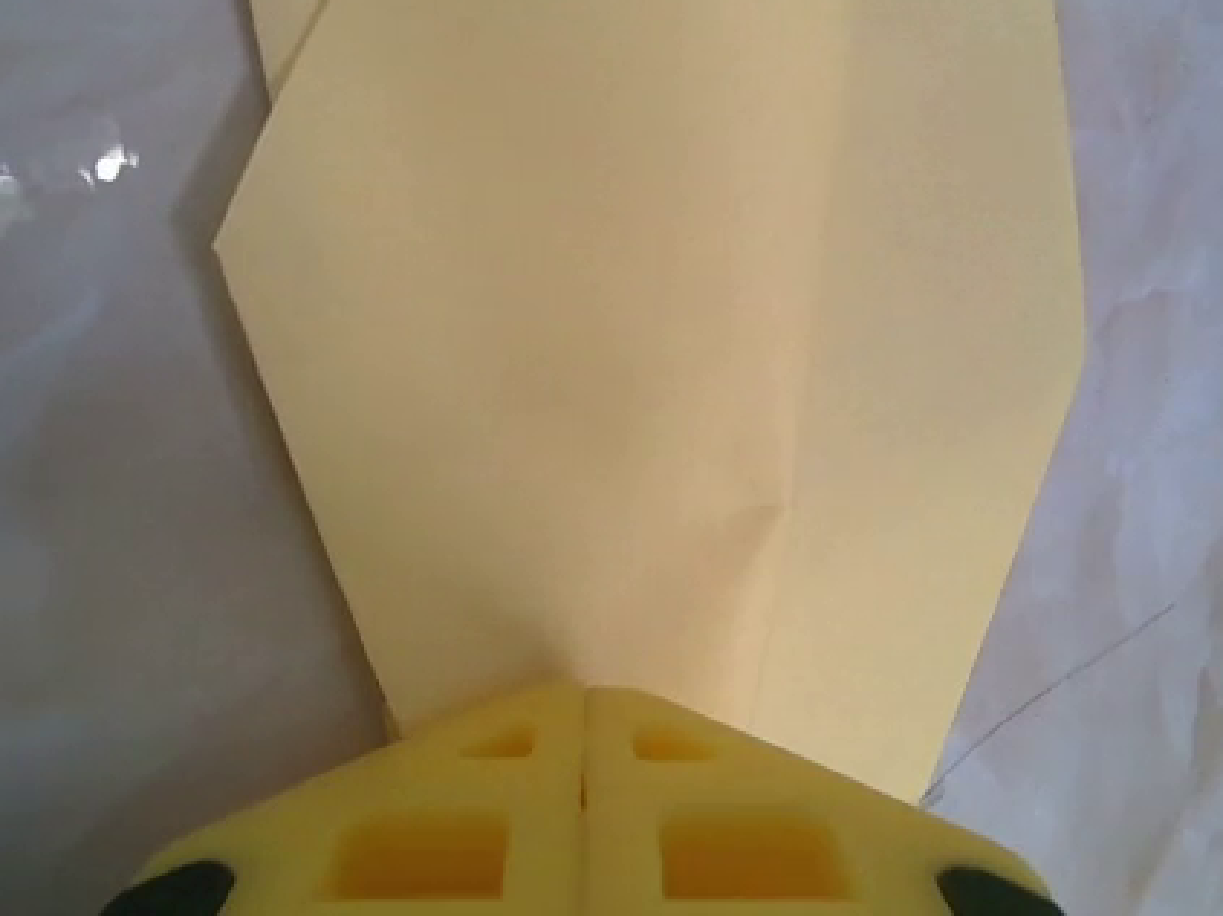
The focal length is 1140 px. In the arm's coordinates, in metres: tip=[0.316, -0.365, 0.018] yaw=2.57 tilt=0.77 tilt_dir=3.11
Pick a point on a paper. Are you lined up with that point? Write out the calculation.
Paper: at (654, 264)
Going straight down, the gripper lands at: (568, 735)
Offset right in the image ~ 0.008 m
Offset up in the image ~ 0.040 m
Image right, in the arm's axes = (cos(yaw), sin(yaw)) = (cos(2.57), sin(2.57)) = (-0.841, 0.541)
Image up, in the arm's axes = (-sin(yaw), cos(yaw)) = (-0.541, -0.841)
Move = offset right * image right + offset up * image up = 0.008 * (-0.841, 0.541) + 0.040 * (-0.541, -0.841) = (-0.028, -0.029) m
Goal = tip + move = (0.316, -0.365) + (-0.028, -0.029) = (0.288, -0.394) m
Length of the move = sqrt((-0.028)**2 + (-0.029)**2) = 0.040 m
Lined up (within 0.02 m)? 0.040 >= 0.02, so no
